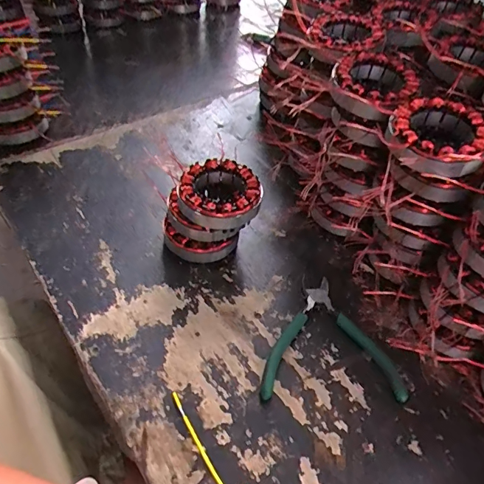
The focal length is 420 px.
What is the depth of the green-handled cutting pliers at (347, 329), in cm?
42.0
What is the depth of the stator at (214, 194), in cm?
44.1
